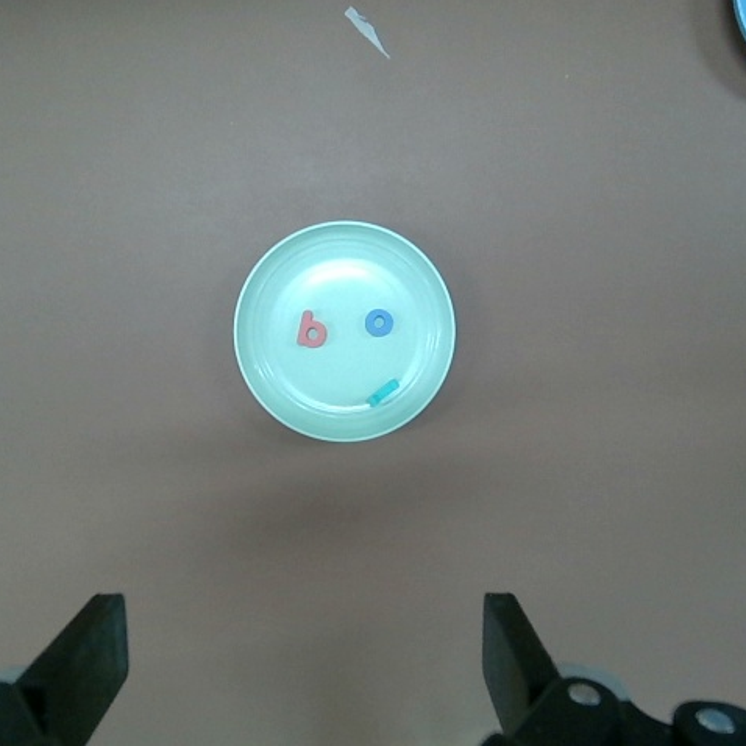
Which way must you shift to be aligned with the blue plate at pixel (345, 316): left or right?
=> Right
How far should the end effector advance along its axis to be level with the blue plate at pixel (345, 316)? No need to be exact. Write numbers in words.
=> Four hundred two millimetres
